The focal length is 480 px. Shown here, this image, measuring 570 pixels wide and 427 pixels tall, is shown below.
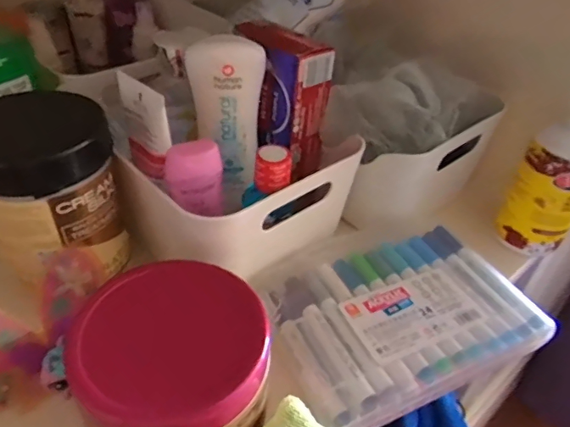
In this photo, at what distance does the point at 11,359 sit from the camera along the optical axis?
29.5 cm

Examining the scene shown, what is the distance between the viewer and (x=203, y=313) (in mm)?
278

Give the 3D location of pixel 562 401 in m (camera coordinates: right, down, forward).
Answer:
(0.646, 0.437, 1.108)

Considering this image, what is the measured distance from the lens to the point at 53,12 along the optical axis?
0.589 metres

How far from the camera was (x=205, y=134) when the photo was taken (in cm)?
37.9

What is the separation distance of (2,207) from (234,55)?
0.594ft

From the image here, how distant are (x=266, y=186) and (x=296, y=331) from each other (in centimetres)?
10.5

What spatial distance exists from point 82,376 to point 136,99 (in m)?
0.187

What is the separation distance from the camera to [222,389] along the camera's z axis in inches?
10.13

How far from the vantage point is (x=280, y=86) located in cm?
37.0

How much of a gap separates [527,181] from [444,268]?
0.107 metres

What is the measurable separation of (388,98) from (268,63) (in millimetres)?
101

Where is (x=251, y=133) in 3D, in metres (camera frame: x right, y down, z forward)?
(-0.027, -0.064, 0.384)

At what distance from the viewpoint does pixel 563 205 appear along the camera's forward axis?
1.282 ft

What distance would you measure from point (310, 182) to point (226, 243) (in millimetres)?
80

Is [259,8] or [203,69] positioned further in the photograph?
[259,8]

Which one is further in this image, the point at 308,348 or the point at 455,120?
the point at 455,120

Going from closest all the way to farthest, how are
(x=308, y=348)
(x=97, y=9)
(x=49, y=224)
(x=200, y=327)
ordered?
(x=200, y=327) < (x=49, y=224) < (x=308, y=348) < (x=97, y=9)

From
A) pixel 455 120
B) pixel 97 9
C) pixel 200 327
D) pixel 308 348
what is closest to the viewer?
pixel 200 327

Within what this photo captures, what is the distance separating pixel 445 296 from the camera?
0.352m

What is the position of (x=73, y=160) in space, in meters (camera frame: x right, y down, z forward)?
(-0.135, -0.034, 0.307)

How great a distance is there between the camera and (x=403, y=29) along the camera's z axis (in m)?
0.554

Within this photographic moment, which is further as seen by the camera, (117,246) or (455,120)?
(455,120)
